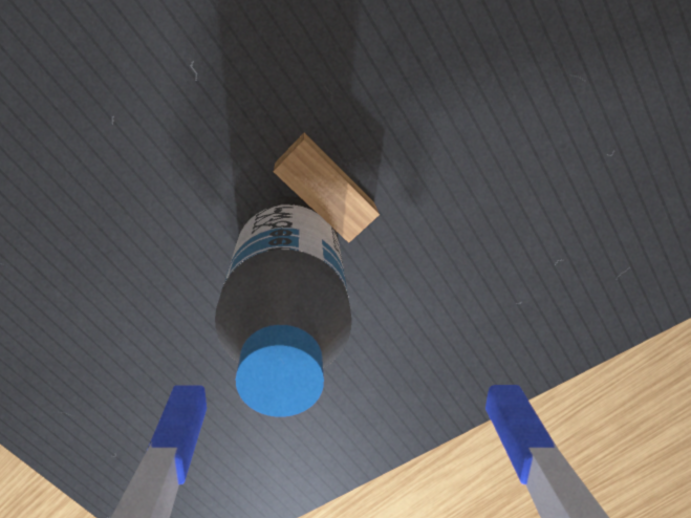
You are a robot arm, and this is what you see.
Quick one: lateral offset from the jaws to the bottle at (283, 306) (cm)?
2.2 centimeters to the left
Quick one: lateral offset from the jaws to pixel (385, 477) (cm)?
4.1 centimeters to the right
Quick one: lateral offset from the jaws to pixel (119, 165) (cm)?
11.3 centimeters to the left
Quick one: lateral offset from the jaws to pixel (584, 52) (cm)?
12.2 centimeters to the right
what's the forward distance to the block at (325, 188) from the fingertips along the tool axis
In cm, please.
about 11.4 centimeters
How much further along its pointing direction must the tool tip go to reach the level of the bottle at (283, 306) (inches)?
about 1.2 inches
